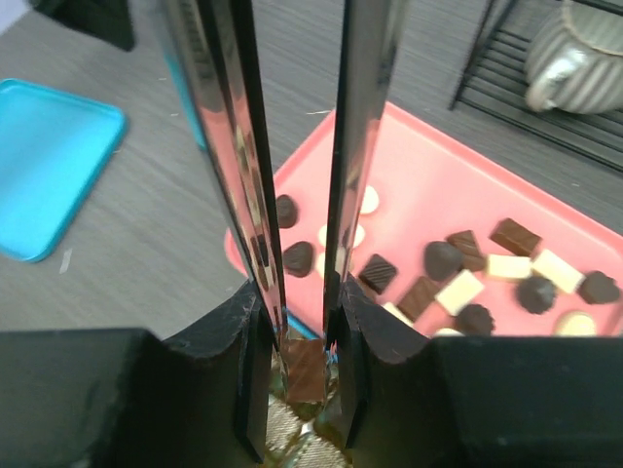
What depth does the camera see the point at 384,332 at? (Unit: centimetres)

The point at 384,332 sits about 8.2 centimetres away.

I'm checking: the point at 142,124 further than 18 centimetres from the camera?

yes

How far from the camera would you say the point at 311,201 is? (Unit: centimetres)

36.1 centimetres from the camera.

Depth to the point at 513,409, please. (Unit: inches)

Looks like 1.5 inches.

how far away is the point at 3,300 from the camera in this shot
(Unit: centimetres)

36.0 centimetres.

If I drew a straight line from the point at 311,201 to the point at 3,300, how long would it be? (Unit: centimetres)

It comes to 30.9 centimetres.

